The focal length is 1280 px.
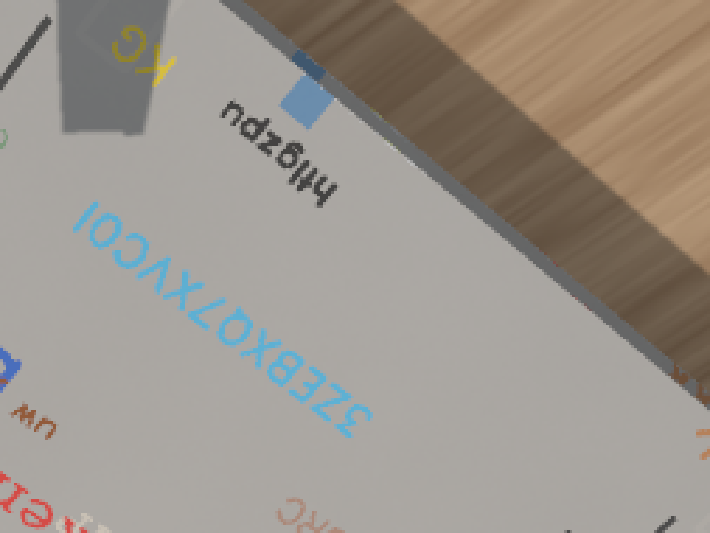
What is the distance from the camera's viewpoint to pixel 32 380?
0.154 metres

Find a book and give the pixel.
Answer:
[113, 419]

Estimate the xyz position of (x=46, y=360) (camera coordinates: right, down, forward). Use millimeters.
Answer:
(-37, 11, 153)

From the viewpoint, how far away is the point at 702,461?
0.539 feet

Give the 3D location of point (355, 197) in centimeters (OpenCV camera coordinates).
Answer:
(0.0, -0.8, 15.0)

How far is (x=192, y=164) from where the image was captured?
147mm

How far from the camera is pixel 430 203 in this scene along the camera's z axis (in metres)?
0.151

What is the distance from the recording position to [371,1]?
16.1cm

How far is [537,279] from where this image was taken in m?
0.155

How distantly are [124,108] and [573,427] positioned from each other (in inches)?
2.65

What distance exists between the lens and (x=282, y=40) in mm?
161

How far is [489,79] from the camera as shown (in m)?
0.166
